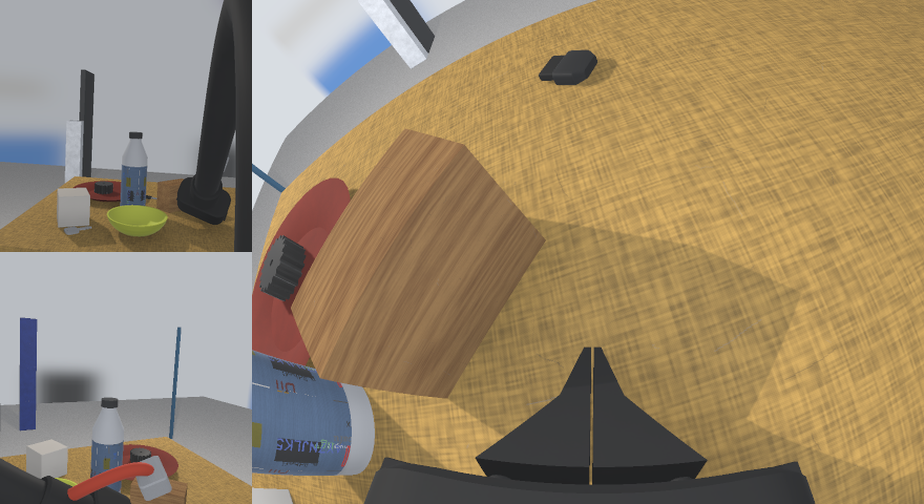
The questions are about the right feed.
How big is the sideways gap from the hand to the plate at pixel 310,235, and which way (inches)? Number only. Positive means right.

-9.4

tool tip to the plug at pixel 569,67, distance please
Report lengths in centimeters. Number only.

16.4

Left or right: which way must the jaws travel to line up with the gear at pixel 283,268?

left

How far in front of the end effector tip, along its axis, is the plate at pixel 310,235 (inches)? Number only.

4.4

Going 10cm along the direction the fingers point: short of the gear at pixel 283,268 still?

Nope

